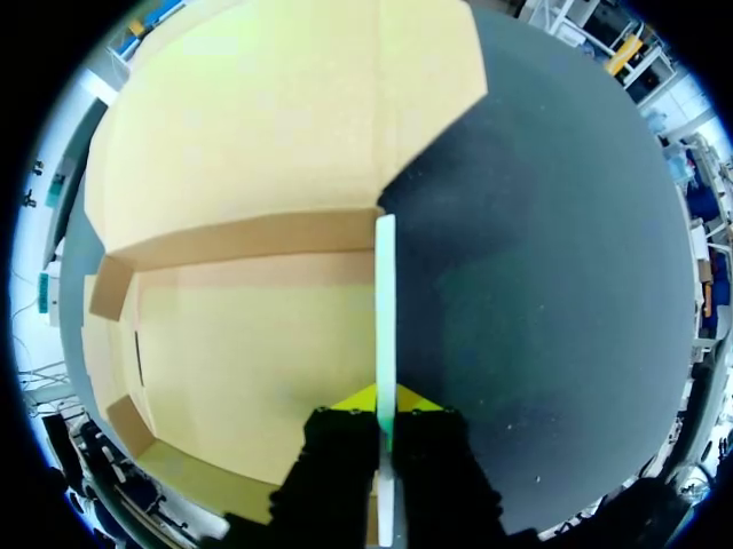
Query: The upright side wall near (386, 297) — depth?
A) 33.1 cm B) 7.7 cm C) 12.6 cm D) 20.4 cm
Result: B)
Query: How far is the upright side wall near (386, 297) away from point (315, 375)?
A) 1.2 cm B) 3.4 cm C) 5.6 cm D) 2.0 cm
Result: C)
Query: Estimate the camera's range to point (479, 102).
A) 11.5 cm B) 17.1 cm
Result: A)
